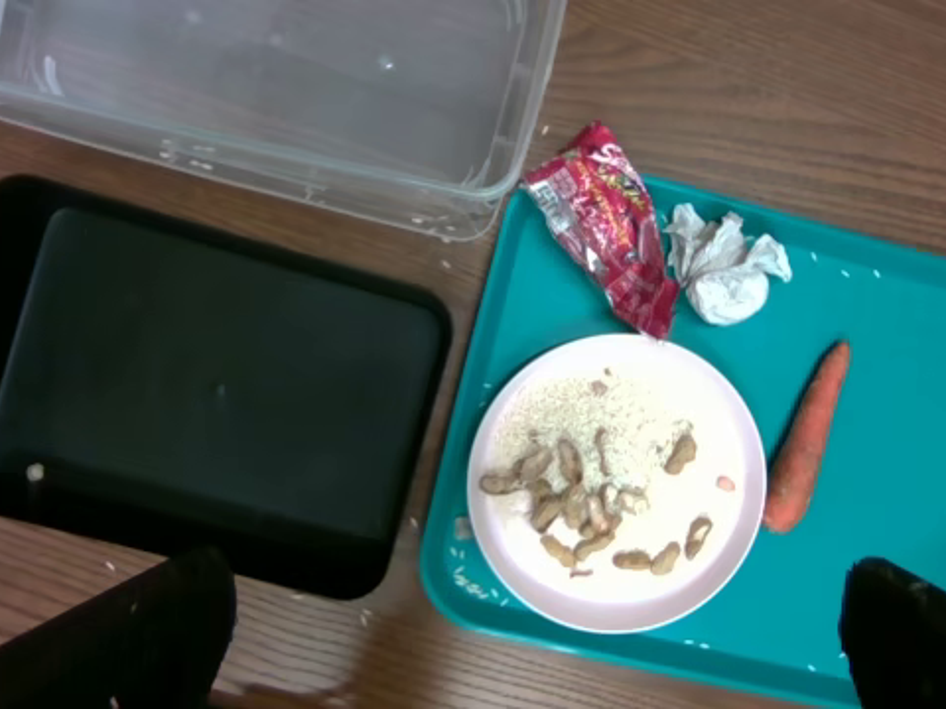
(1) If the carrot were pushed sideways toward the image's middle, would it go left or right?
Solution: left
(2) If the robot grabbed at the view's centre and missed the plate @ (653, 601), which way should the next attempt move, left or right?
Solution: right
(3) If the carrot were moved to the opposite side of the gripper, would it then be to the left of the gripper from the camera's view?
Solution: yes
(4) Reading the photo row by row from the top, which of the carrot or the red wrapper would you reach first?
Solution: the red wrapper
